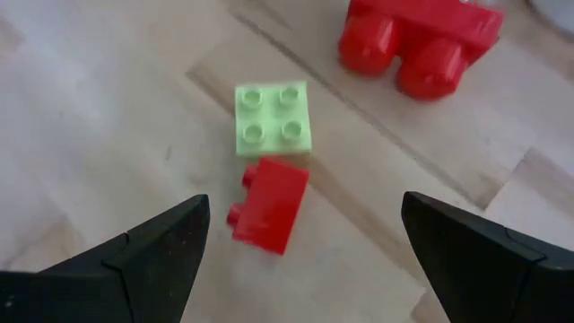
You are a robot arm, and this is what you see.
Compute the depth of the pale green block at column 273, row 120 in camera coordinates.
124 mm.
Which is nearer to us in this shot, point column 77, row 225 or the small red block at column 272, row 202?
The small red block at column 272, row 202.
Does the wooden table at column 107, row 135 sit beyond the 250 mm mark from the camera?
No.
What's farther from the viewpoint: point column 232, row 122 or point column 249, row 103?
Point column 232, row 122.
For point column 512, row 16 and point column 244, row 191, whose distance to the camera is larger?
Point column 512, row 16.
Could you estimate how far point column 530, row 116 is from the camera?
145 mm.
